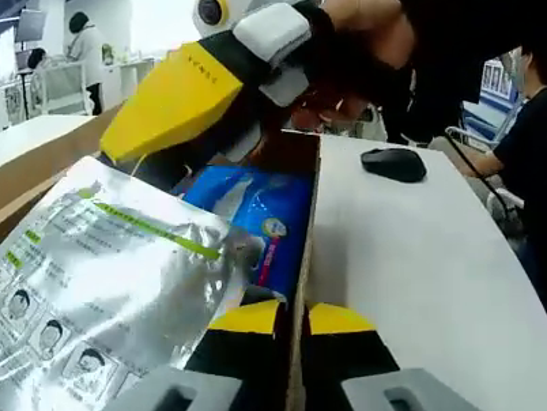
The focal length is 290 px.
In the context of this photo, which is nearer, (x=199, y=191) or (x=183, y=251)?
(x=183, y=251)

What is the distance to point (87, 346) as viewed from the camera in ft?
0.259

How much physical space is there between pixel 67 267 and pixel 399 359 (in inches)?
7.12

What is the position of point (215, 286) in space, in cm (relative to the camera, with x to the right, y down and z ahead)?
(-2.3, 3.2, 11.0)

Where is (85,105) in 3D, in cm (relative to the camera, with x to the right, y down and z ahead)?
(-161.6, -79.6, 194.4)

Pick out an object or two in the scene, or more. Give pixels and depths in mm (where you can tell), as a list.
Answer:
- white table (419, 281): 209 mm
- black mouse (392, 163): 370 mm
- seated person (535, 124)
- blue packet (263, 206): 194 mm
- silver foil pouch (93, 294): 87 mm

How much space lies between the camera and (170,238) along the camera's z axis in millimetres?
105

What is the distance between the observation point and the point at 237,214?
0.608 ft

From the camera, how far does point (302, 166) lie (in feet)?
0.796

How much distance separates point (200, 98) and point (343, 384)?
0.333 ft

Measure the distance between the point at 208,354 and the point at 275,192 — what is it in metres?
0.146

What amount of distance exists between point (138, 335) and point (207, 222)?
53mm

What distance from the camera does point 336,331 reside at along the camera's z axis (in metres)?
0.091

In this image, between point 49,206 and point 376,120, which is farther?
point 376,120

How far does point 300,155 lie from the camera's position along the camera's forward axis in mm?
238

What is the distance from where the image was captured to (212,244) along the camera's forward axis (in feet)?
0.367

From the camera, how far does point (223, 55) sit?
0.098 m

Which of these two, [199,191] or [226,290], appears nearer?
[226,290]
